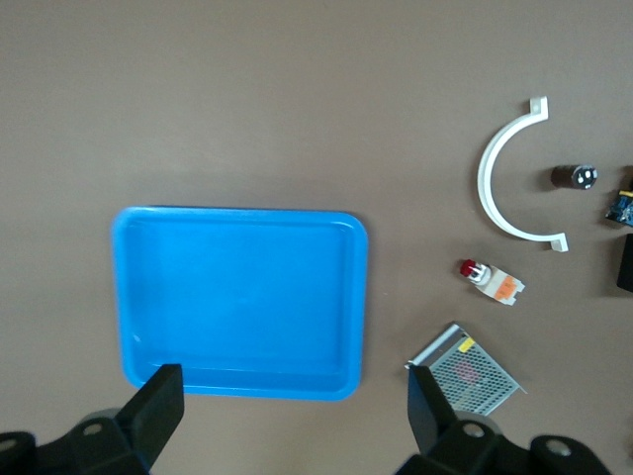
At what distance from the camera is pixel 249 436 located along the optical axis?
1.908 ft

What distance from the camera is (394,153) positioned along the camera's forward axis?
0.499 m

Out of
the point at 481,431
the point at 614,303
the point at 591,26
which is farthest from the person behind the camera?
the point at 614,303

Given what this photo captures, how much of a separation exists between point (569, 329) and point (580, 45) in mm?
374

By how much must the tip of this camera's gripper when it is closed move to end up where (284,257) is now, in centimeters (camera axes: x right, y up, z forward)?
(-3.8, 4.0, 36.2)

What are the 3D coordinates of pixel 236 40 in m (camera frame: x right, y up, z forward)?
(-0.104, 0.253, 0.477)

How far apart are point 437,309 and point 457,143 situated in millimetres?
226

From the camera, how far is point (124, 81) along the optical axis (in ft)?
1.605

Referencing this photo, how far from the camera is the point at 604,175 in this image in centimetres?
49.7

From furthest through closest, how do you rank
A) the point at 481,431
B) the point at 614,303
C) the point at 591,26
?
1. the point at 614,303
2. the point at 591,26
3. the point at 481,431

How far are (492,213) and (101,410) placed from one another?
2.079 feet

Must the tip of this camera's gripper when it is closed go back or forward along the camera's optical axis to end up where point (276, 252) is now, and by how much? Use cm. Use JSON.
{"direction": "forward", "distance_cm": 36.1}

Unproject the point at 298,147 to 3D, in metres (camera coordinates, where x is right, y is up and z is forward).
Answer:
(-0.028, 0.122, 0.500)

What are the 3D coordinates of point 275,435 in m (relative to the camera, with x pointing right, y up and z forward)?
(-0.067, -0.295, 0.580)

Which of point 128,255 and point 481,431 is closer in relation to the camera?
point 481,431

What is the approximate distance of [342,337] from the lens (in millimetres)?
540

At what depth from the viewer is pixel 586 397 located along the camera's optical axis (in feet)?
1.827

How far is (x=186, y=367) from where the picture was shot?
56.1 centimetres

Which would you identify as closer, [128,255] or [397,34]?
[397,34]

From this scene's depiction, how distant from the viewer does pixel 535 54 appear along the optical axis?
1.550ft

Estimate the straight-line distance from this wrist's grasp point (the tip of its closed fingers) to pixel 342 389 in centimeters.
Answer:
40.0

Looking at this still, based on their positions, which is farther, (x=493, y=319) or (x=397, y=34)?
(x=493, y=319)

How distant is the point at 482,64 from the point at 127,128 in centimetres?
46.3

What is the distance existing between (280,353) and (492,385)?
303 mm

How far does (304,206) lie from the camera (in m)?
0.514

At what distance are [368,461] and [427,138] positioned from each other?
48.5 cm

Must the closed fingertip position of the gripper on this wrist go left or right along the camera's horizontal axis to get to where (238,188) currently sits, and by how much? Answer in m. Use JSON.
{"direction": "left", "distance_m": 0.097}
